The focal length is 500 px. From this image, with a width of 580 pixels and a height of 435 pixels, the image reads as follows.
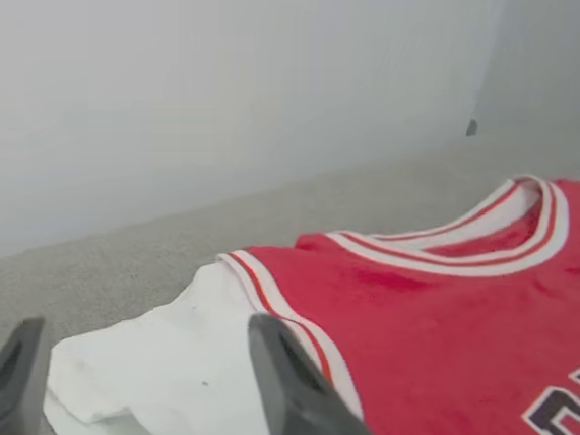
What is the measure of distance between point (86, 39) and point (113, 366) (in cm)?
28.4

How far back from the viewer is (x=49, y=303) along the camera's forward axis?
10.64 inches

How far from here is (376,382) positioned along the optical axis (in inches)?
9.59

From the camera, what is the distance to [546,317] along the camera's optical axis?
11.82 inches

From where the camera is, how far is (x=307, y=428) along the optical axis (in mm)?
78

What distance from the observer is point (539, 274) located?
13.18 inches

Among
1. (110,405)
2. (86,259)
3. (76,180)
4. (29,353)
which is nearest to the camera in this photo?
(29,353)

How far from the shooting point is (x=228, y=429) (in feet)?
0.68

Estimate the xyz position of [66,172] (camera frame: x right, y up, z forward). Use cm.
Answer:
(-20.2, 4.4, 43.2)

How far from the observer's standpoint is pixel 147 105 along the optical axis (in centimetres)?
45.1

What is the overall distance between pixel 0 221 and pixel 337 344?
12.98 inches

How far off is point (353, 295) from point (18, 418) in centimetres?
23.6

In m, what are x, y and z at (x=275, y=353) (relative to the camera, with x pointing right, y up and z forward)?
(-0.003, -0.024, 0.092)

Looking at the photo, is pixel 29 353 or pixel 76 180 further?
pixel 76 180

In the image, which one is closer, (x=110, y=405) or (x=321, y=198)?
(x=110, y=405)

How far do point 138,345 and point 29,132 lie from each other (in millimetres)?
254

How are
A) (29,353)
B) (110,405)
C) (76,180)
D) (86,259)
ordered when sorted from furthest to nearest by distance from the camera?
1. (76,180)
2. (86,259)
3. (110,405)
4. (29,353)

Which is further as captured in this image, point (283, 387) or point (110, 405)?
point (110, 405)

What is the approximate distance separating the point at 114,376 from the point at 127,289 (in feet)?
0.24

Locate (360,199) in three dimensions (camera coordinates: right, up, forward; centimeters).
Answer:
(5.0, 1.3, 40.6)

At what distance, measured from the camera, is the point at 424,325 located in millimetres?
282

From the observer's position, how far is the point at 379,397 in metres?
0.24

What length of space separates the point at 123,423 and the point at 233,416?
48 millimetres
